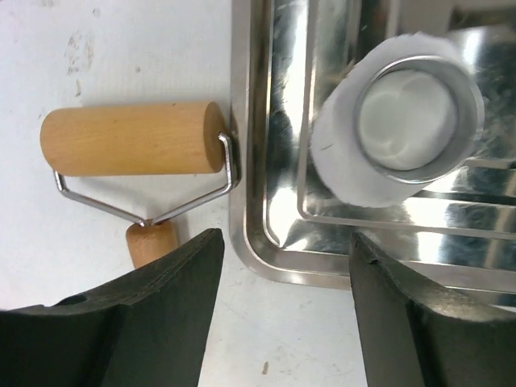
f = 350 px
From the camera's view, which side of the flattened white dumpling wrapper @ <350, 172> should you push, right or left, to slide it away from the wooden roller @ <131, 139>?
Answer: Left.
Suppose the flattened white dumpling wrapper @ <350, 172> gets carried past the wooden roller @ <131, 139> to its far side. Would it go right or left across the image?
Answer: Left.
